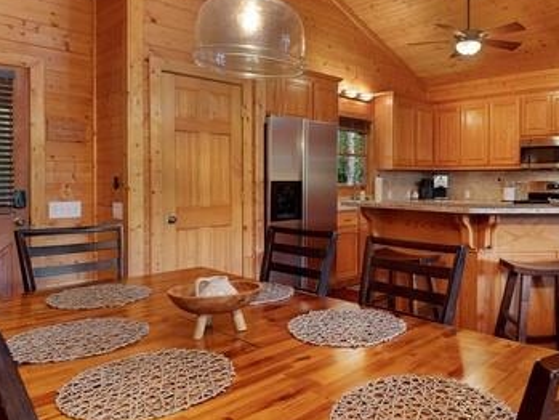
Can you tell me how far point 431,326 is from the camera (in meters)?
1.48

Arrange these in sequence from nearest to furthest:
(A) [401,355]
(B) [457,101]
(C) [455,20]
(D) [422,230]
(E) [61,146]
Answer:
(A) [401,355] → (D) [422,230] → (E) [61,146] → (C) [455,20] → (B) [457,101]

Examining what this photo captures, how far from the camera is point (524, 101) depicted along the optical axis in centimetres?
521

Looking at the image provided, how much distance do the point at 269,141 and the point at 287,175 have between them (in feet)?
1.26

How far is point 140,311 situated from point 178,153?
2222 mm

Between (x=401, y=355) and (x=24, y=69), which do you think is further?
(x=24, y=69)

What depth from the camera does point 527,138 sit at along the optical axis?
5.20 m

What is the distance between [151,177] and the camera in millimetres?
3731

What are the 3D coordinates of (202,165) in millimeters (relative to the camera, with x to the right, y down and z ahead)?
(-619, -387, 4021)

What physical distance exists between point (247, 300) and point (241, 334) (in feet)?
0.38

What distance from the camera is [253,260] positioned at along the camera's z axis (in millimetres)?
4374

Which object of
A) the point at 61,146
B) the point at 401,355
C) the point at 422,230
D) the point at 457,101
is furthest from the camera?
the point at 457,101

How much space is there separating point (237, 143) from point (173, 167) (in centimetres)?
65

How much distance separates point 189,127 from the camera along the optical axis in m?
3.91

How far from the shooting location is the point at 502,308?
2459 millimetres

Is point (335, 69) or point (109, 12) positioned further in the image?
point (335, 69)

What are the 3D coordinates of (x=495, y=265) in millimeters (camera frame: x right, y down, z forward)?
(1439, 373, 2846)

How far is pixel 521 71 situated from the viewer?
5.37 meters

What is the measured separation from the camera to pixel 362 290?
1908 millimetres

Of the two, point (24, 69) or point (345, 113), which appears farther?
point (345, 113)

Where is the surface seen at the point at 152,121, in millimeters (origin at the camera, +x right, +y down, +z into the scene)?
(-945, -702, 3712)

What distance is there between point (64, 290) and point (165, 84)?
6.69 ft

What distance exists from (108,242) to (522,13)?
178 inches
